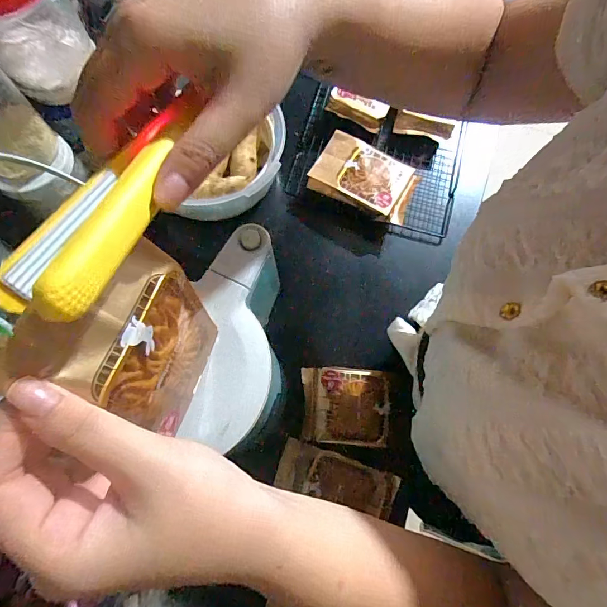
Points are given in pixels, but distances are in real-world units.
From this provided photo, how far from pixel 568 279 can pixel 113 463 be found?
21.5 cm

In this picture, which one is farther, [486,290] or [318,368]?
[318,368]

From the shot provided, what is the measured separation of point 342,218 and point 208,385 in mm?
395

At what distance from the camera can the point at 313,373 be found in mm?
503

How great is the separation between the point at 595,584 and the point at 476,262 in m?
0.17

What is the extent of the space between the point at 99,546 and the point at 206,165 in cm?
15.6

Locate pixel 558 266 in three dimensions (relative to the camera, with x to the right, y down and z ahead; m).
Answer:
(0.142, -0.021, 0.221)

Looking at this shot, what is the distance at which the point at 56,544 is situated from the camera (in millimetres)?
143

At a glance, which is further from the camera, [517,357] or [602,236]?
[517,357]

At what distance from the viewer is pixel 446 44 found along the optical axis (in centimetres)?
28.0

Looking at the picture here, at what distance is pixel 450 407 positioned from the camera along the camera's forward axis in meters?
0.26

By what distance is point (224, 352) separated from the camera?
0.28m

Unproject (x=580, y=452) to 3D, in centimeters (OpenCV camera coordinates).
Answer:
(12.2, 6.6, 17.9)

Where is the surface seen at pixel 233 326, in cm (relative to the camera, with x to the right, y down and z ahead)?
(-5.1, 1.7, 28.7)

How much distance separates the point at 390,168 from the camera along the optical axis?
1.848 feet

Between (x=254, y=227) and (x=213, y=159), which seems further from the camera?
(x=254, y=227)

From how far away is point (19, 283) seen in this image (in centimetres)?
15.7

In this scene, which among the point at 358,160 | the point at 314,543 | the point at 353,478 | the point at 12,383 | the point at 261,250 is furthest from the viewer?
the point at 358,160

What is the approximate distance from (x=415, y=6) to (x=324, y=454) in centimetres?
43.6

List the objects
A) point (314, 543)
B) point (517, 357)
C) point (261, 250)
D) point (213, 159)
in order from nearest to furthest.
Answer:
1. point (213, 159)
2. point (314, 543)
3. point (517, 357)
4. point (261, 250)

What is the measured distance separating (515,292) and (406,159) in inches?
17.59

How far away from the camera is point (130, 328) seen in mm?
183

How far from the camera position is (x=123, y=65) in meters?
0.17
